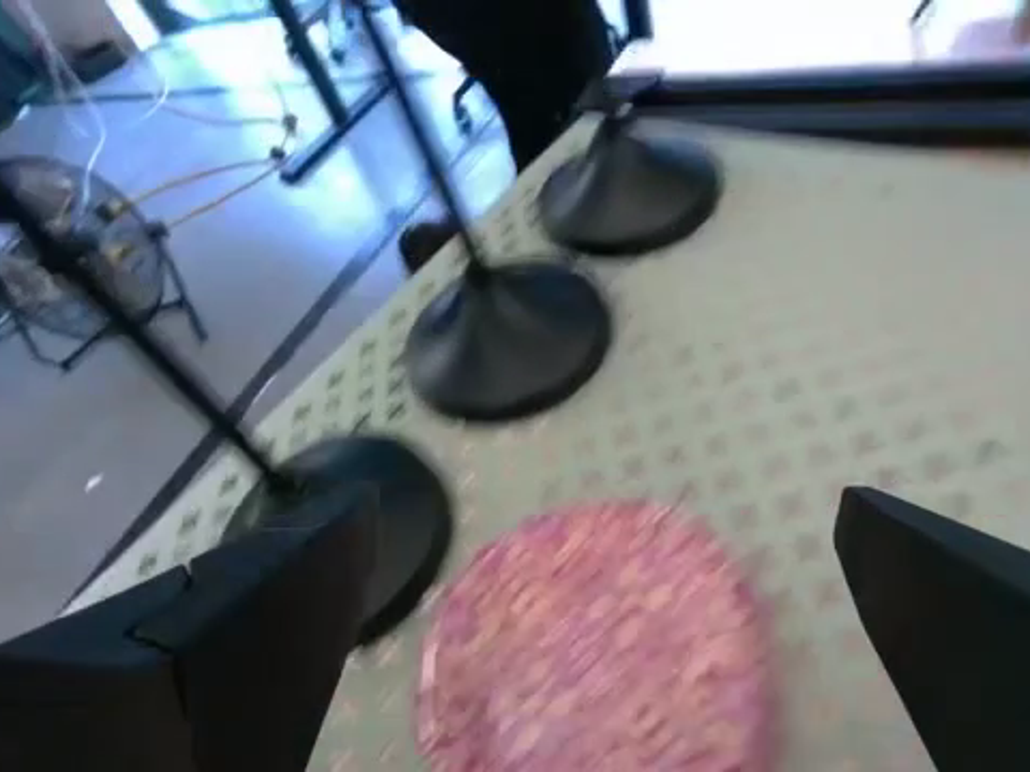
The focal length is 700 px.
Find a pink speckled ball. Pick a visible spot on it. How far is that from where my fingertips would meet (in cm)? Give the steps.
Where the fingertips would meet: pixel (605, 514), depth ≈ 11.0 cm
Pink speckled ball: pixel (597, 622), depth ≈ 11.5 cm
Forward = object depth - fingertip depth = 11.5 - 11.0 = 0.5 cm
Right of the fingertips ≈ -0.1 cm
Down from the fingertips ≈ 1.9 cm
Distance = √(forward² + right² + down²) = √(0.5² + (-0.1)² + 1.9²) = 2.0 cm
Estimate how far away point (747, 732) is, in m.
0.10
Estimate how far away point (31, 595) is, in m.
1.58
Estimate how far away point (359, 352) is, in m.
0.25
